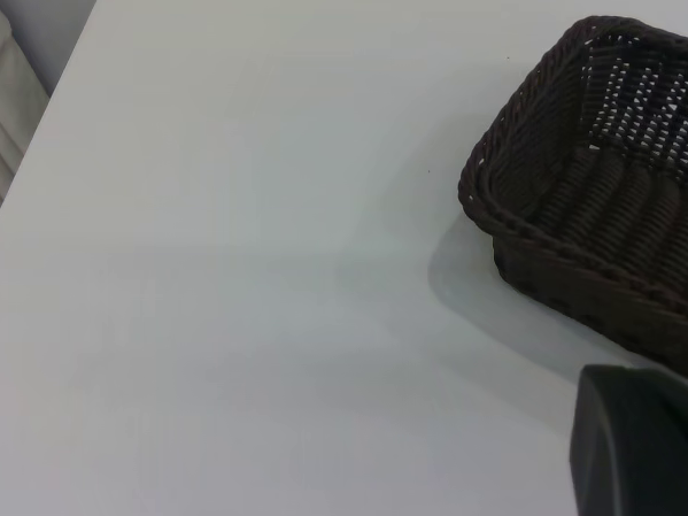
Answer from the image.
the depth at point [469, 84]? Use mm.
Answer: Its depth is about 573 mm.
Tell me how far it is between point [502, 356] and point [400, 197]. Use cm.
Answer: That's roughly 14.1 cm.
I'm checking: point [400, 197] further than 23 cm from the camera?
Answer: Yes.
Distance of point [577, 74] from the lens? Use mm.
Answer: Estimated at 485 mm.
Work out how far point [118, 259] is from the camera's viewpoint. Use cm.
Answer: Its depth is about 49.1 cm.
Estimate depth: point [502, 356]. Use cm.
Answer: Point [502, 356] sits about 44.0 cm away.
